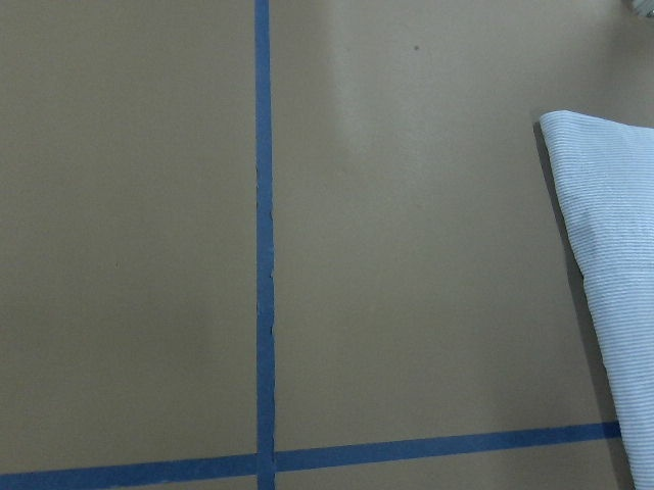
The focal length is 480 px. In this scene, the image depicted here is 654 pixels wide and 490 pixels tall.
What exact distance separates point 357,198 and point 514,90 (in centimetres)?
17.9

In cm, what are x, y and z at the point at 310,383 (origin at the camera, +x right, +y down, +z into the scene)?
(-1.0, 7.5, 26.1)

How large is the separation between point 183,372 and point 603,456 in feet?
0.87

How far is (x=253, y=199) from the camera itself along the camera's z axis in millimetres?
285

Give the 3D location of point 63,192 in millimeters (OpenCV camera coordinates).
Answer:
(-141, -30, 254)

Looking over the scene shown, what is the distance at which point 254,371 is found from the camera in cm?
25.5

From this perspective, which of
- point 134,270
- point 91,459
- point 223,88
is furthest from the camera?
point 223,88

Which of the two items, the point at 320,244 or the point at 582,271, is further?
the point at 582,271

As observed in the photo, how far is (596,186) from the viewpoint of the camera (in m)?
0.37

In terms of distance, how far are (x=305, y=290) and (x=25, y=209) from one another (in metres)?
0.15

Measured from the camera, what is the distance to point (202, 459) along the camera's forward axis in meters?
0.23

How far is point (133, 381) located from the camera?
23.6 cm

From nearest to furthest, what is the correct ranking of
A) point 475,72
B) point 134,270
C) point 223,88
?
1. point 134,270
2. point 223,88
3. point 475,72

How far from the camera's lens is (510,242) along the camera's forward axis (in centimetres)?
33.3

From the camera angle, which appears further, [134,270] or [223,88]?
[223,88]

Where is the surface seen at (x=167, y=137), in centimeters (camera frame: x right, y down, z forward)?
(-9.5, -6.5, 28.1)

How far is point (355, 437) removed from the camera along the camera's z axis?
0.852 feet

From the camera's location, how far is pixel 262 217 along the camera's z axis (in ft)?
0.93

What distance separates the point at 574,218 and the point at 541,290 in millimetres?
68

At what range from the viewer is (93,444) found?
0.731 ft

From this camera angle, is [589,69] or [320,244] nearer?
[320,244]

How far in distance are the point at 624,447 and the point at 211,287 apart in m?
0.28

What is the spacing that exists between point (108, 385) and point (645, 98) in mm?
489
